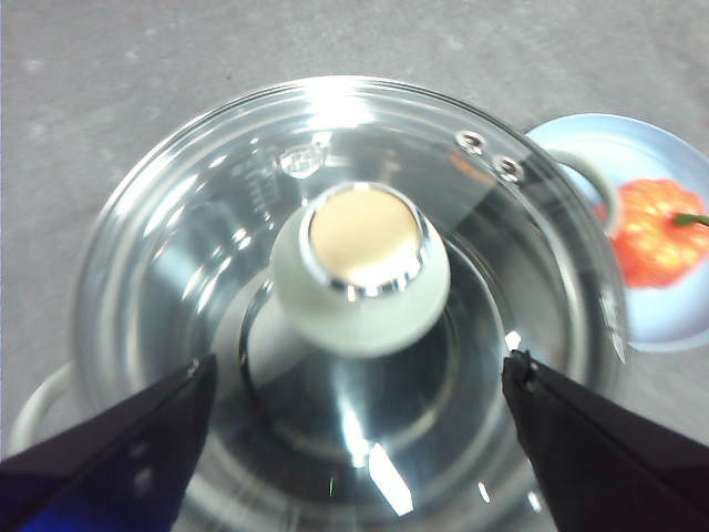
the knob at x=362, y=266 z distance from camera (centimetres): 17.2
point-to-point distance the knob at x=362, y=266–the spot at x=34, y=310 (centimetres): 29.9
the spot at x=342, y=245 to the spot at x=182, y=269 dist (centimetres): 13.0
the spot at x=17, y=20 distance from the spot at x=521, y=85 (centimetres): 47.6
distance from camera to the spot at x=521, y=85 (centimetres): 47.3
